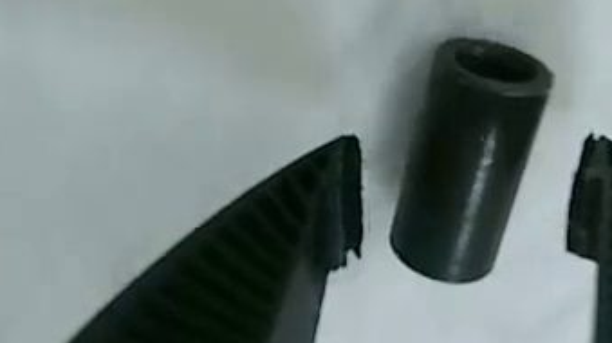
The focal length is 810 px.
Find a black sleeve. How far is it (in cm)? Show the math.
Position in the image: (470, 159)
Endpoints: (438, 280), (499, 44)
Apparent size = sqrt((499 - 438)^2 + (280 - 44)^2) = 244 px
True size ≈ 4.1 cm
Distance = focal length * true size / apparent size = 810 * 4.1 / 244 = 13.6 cm
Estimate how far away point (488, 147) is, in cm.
12.8
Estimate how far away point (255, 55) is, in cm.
14.4
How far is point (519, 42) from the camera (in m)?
0.142
